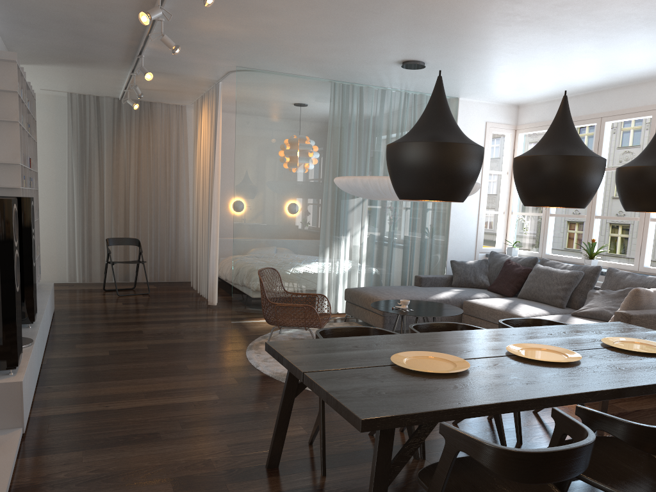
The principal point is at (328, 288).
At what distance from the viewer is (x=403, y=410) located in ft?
6.46

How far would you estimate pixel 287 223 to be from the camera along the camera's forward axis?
257 inches

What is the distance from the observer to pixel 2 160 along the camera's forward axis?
14.8ft

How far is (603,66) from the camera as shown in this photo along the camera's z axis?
5.37m

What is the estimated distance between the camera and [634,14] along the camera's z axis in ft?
13.0

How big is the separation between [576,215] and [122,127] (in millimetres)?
6416

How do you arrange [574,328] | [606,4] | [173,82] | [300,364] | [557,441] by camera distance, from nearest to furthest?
[557,441], [300,364], [574,328], [606,4], [173,82]

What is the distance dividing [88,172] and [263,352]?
4.84 m

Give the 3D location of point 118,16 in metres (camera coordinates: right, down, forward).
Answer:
(-1.68, -2.18, 4.55)

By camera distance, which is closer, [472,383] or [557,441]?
[557,441]

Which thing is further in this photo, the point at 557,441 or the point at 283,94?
the point at 283,94

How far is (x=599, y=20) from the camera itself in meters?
4.12

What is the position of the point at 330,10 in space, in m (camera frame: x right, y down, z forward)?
(0.02, -2.05, 4.17)

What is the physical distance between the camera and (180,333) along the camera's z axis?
582 cm

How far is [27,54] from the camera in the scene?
592 centimetres

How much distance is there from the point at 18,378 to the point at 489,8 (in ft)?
12.7

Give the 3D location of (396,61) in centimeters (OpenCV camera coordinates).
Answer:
(68, -222, 555)

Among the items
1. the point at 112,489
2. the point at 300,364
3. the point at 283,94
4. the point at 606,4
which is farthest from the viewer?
the point at 283,94

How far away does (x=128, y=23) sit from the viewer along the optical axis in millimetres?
4705

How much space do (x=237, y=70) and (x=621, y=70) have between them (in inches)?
152

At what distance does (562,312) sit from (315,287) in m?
2.75

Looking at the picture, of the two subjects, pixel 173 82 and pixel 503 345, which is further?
pixel 173 82

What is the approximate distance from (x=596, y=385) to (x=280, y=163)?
4.71 m
